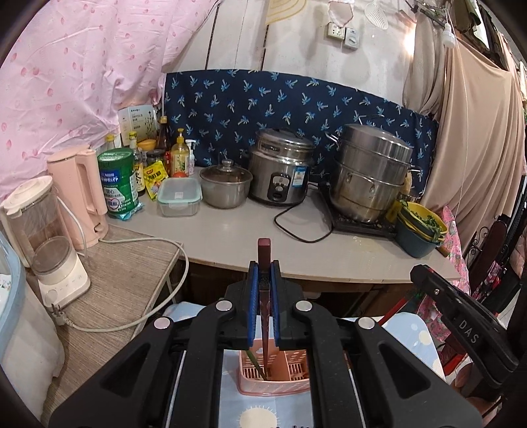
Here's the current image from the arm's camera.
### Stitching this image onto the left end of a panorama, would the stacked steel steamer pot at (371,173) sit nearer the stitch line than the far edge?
yes

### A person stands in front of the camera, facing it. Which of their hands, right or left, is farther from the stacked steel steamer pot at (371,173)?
right

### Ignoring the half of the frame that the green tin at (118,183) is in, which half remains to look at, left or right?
right

